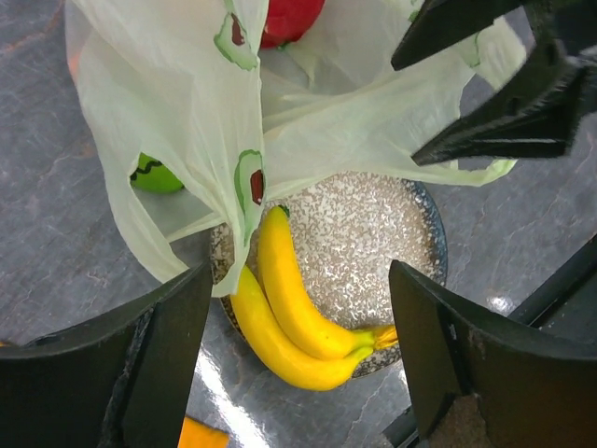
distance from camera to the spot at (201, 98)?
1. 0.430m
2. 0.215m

2

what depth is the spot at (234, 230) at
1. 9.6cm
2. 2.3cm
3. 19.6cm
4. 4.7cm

3

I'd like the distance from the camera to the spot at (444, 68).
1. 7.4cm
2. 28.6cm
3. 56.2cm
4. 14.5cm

2

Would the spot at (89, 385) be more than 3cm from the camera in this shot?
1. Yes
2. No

1

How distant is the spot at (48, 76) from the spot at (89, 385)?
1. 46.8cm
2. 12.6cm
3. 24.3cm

1

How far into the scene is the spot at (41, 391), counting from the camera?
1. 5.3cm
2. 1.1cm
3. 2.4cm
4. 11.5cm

1

